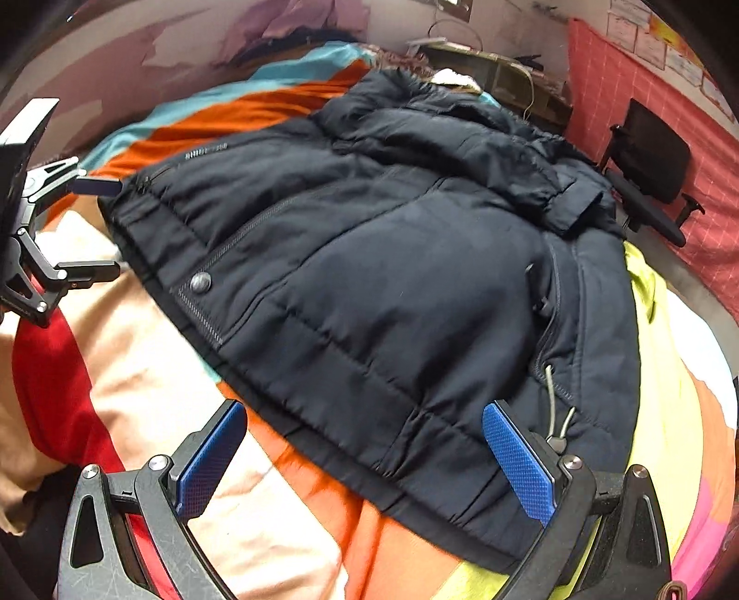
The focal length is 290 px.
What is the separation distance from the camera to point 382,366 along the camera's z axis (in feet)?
0.391

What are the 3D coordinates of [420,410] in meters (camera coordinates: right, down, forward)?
(0.022, 0.039, 0.114)

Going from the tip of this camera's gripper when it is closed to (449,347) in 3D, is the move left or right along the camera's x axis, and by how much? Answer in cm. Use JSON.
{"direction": "right", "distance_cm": 3.6}

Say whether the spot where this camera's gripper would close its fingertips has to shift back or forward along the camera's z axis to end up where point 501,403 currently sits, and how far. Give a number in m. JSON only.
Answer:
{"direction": "back", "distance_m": 0.031}

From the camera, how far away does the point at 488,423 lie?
0.328 ft

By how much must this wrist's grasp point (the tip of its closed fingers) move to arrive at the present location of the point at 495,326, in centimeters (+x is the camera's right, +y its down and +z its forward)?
(6.2, -3.2, 0.0)

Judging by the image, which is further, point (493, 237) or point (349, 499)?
point (493, 237)

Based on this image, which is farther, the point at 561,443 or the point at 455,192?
the point at 455,192

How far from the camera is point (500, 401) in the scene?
9.9 cm

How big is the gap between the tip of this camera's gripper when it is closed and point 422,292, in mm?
54

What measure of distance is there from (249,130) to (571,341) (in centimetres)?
47.8

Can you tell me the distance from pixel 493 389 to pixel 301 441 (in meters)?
0.092

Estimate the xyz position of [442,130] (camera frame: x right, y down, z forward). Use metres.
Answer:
(0.086, -0.213, 0.265)

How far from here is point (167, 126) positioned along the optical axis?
0.984 ft

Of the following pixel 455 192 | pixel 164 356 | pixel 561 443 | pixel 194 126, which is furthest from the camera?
pixel 194 126

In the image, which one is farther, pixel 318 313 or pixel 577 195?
pixel 577 195

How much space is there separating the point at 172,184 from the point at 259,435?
0.183 metres

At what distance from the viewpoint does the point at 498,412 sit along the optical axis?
9.4cm

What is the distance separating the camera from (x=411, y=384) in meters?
0.117

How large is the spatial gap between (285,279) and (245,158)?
0.446 feet

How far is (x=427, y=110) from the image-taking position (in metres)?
0.336

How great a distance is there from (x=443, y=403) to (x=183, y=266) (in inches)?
6.14

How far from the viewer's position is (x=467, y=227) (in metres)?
0.164

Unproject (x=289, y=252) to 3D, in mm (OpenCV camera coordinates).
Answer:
(-41, -34, 142)

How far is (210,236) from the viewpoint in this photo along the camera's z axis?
146mm

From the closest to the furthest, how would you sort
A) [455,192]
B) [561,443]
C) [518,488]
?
1. [518,488]
2. [561,443]
3. [455,192]
